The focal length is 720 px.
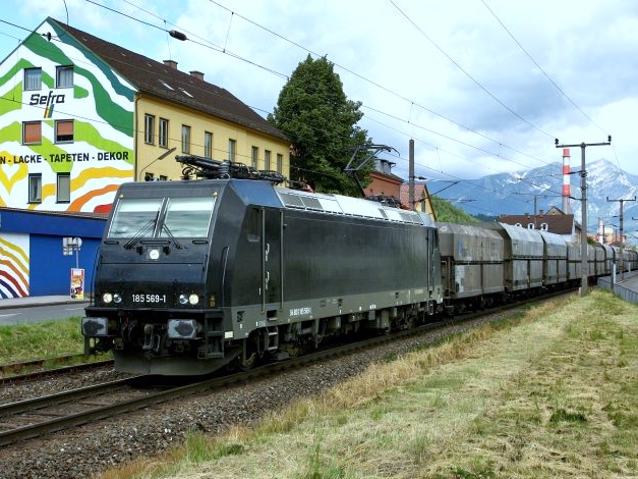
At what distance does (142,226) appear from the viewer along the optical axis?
12.2 metres

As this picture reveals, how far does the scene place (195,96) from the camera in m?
44.2

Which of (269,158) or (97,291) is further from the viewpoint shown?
(269,158)

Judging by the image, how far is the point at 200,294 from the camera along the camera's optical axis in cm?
1123

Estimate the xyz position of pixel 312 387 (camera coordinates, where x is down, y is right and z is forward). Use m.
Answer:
(2.57, -0.11, 12.52)

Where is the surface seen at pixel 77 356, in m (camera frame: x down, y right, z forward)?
(2.56, -5.31, 15.83)

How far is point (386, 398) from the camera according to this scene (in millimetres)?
10315

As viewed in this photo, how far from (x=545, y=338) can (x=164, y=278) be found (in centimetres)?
998

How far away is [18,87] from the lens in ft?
134

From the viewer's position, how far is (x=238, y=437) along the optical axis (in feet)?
27.3

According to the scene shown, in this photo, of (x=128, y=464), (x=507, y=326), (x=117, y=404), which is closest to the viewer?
(x=128, y=464)

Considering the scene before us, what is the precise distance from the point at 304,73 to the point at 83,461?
44128 millimetres

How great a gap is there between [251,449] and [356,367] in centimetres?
727

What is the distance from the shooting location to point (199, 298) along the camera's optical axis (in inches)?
442

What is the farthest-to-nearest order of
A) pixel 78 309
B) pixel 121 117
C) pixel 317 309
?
pixel 121 117, pixel 78 309, pixel 317 309

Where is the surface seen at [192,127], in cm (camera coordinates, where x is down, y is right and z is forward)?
(-639, -723, 4143)

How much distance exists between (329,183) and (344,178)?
193 cm

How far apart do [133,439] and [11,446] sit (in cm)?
137

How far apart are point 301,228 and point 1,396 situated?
242 inches

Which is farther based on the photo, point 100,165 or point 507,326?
point 100,165

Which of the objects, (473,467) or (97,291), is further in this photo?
(97,291)

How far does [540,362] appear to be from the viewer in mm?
13380

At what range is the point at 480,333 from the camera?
62.2ft
